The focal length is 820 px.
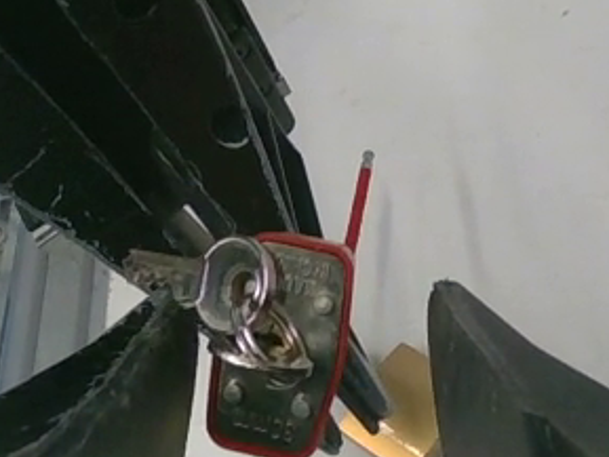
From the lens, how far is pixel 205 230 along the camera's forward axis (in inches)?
6.71

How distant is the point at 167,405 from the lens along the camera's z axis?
11.8cm

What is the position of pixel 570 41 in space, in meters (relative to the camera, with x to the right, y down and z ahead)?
(0.148, -0.105, 0.450)

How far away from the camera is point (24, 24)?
5.56 inches

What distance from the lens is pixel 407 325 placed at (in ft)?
1.25

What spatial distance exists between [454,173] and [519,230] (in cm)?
4.9

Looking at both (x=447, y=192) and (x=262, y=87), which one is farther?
(x=447, y=192)

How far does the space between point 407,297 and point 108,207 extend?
24.6 centimetres

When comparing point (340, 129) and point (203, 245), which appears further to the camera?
point (340, 129)

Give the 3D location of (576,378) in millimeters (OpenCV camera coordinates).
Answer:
(32, 18, 97)

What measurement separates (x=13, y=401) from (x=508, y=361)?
0.06m

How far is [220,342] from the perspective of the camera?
0.401ft

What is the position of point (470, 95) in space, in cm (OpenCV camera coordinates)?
(9.2, -7.3, 44.7)

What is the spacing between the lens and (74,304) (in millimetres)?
447

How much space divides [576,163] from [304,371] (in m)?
0.32

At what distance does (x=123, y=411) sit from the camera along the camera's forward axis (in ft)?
0.30

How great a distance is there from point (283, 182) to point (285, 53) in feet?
1.04

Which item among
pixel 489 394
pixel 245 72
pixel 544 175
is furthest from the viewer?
pixel 544 175

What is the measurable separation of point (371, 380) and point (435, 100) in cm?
28.4

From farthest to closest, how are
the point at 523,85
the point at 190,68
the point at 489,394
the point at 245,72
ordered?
the point at 523,85 > the point at 245,72 > the point at 190,68 > the point at 489,394

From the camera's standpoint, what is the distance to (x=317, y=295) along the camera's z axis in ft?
0.41

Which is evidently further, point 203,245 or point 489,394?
point 203,245

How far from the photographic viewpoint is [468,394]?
109 mm
